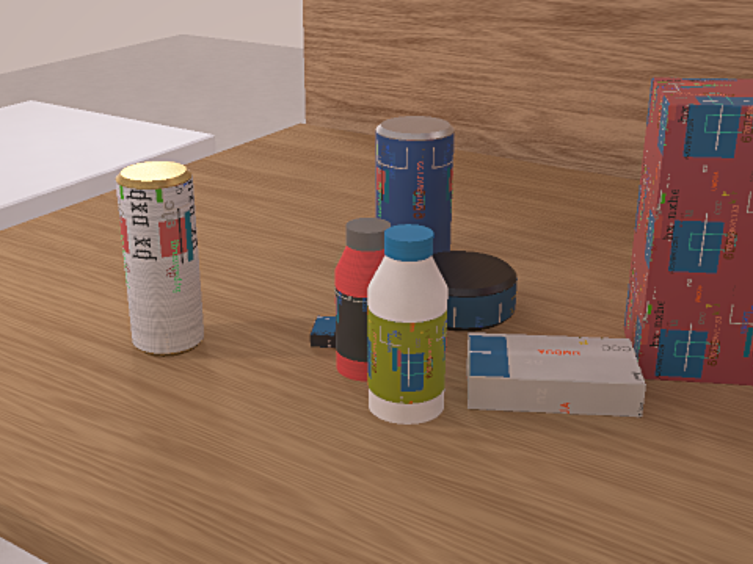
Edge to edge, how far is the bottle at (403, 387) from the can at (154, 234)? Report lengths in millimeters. 144
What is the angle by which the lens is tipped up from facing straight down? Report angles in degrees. 66
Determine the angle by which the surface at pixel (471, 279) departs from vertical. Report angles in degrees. 90
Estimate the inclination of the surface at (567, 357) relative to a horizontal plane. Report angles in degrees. 0
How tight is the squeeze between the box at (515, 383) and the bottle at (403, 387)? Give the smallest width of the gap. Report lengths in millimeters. 15
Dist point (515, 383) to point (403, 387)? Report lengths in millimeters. 74
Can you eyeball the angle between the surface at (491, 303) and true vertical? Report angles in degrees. 0
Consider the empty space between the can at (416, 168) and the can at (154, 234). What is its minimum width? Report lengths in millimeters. 191
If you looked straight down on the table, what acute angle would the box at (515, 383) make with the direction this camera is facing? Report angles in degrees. 86
